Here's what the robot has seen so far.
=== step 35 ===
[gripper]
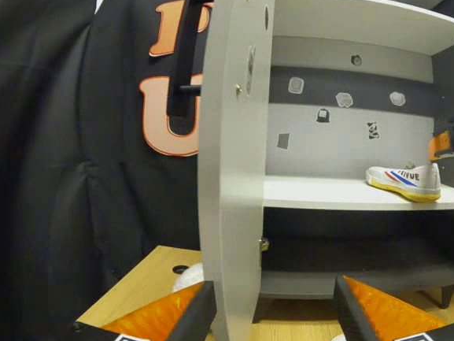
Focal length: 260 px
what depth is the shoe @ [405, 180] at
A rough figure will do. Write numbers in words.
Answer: thirty-six centimetres
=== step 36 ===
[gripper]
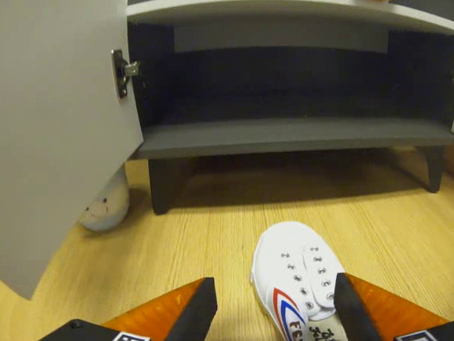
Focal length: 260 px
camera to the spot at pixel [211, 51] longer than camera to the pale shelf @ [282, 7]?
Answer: yes
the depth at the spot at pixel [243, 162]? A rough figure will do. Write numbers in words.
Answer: forty-nine centimetres
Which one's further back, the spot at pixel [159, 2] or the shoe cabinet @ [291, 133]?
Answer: the shoe cabinet @ [291, 133]
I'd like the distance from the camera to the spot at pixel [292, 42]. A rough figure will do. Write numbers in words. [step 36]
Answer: thirty-nine centimetres
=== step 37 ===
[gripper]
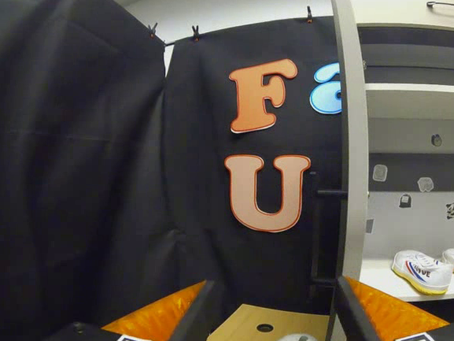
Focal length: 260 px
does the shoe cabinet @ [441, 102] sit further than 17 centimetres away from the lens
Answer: yes
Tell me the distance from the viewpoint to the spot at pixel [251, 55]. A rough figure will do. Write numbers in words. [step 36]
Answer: forty-one centimetres
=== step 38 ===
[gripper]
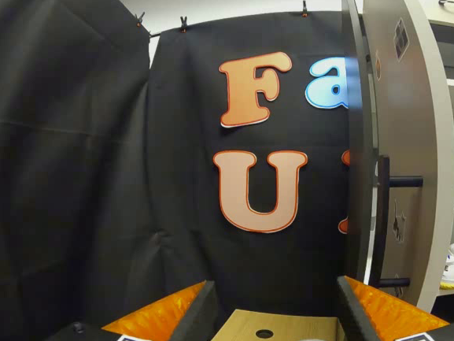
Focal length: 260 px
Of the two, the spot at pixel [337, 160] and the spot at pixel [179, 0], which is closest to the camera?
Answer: the spot at pixel [337, 160]
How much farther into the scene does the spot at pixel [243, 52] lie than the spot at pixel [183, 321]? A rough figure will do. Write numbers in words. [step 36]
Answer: thirty-one centimetres
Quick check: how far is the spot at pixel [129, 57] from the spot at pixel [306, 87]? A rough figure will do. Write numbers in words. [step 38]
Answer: seventy centimetres
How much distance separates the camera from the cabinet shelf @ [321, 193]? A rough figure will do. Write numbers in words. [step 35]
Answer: forty-three centimetres
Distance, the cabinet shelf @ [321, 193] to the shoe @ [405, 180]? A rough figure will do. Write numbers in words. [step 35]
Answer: sixteen centimetres
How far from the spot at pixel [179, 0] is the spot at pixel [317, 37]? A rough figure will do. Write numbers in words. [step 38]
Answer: eighty-six centimetres
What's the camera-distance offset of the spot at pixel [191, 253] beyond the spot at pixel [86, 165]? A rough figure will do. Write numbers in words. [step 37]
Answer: twenty-five centimetres
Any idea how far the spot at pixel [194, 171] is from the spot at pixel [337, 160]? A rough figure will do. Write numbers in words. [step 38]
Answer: fifty-one centimetres
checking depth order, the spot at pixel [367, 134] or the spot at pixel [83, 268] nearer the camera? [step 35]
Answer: the spot at pixel [367, 134]
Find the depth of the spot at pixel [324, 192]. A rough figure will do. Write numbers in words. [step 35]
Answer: forty-three centimetres
